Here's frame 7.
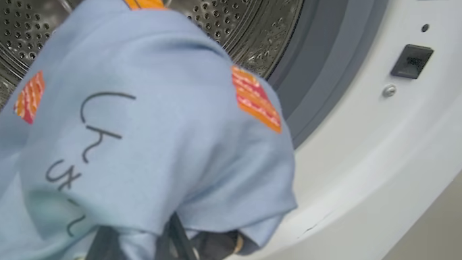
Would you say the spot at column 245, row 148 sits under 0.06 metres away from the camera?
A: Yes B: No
B
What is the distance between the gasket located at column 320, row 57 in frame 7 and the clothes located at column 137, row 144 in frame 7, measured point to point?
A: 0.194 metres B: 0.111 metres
A
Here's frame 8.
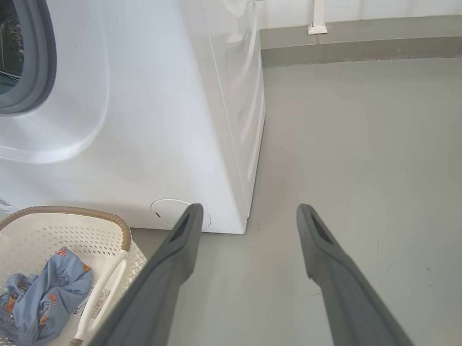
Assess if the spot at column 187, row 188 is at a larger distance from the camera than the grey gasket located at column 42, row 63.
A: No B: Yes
B
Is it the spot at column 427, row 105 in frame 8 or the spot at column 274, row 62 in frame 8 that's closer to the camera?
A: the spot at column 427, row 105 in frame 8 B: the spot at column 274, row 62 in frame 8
A
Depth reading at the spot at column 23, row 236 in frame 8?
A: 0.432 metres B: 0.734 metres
A
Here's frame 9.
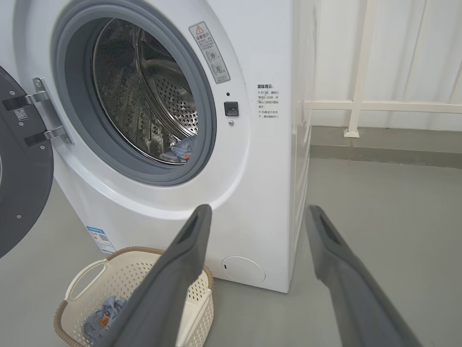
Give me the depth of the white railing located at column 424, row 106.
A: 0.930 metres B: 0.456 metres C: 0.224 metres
A
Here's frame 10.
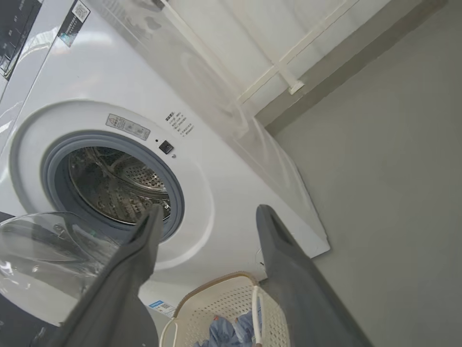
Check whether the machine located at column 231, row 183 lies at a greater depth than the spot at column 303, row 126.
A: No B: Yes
A
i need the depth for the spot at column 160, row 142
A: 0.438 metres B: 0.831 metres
A
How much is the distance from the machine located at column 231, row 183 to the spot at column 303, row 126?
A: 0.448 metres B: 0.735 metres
B
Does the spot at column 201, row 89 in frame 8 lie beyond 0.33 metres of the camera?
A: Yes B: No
B
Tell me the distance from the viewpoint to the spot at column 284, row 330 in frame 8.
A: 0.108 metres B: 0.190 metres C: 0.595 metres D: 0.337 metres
D
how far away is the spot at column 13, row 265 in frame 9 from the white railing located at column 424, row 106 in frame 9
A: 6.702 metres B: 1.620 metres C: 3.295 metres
B
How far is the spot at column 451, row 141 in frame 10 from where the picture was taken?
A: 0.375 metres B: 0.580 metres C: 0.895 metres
B
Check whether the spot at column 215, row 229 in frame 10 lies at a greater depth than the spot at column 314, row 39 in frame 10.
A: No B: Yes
A
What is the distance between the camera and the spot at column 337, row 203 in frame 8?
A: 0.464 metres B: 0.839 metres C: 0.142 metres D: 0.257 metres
A
